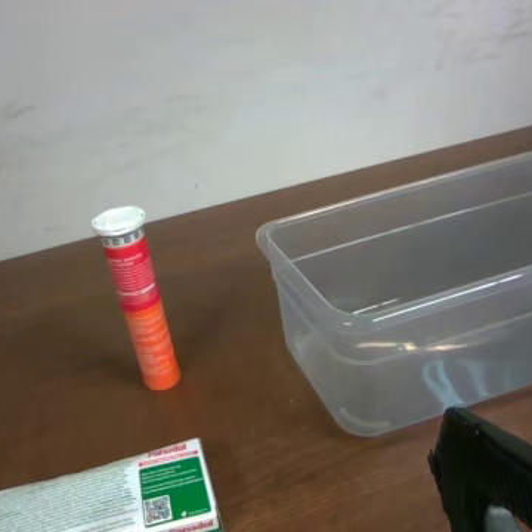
The sideways correction needed to align the end effector with the container @ (415, 330) is 10 cm right.
The along-axis distance from the fingertips to the container @ (415, 330) works out to 13 cm.
